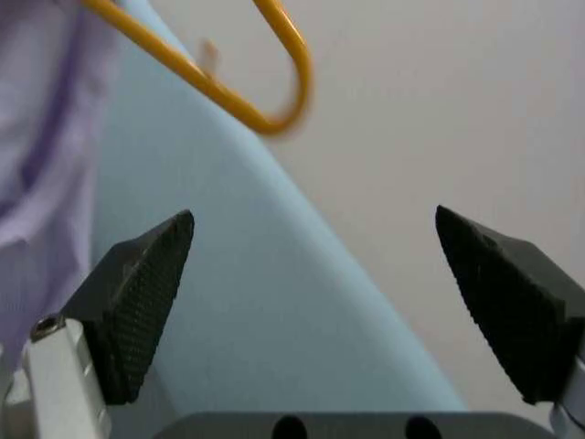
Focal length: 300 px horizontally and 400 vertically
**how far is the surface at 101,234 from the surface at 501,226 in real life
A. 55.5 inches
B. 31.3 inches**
B.

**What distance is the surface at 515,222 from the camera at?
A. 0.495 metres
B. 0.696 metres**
A.

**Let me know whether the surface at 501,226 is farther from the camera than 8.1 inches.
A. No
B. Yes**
B.

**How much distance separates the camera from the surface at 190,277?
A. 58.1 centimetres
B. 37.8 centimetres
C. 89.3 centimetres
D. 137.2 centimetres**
A.

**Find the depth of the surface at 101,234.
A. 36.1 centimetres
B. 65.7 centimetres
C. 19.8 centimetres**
B.

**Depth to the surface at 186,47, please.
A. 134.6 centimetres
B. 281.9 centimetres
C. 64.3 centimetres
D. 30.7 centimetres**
C.

